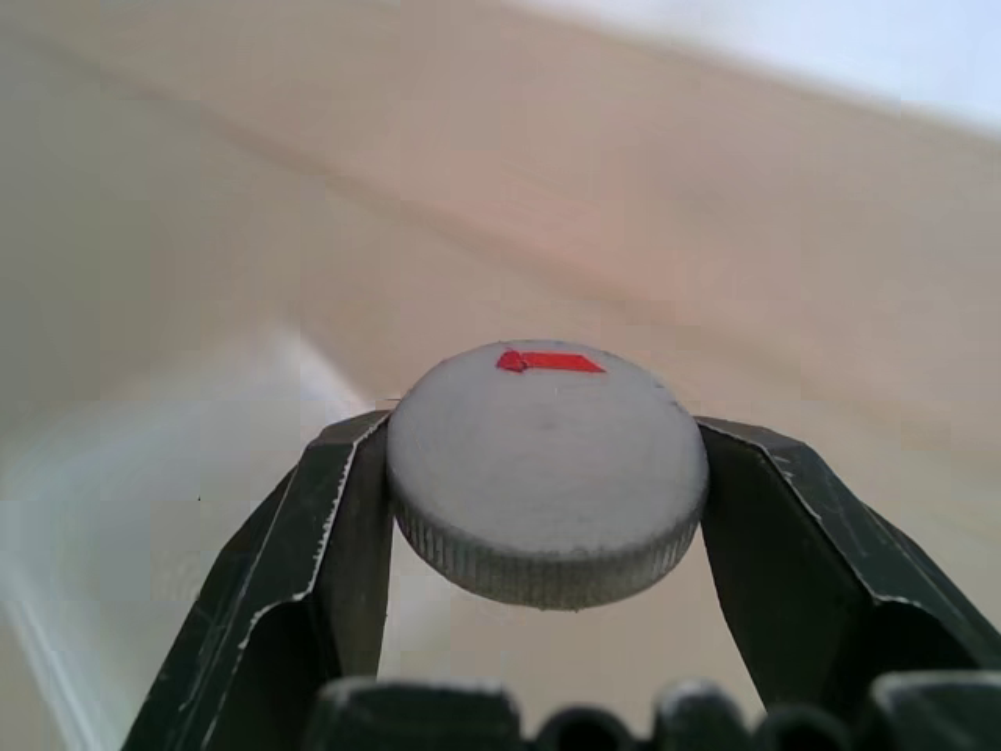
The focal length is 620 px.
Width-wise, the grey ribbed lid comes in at 4.3 centimeters.
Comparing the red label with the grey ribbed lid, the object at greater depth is the red label.
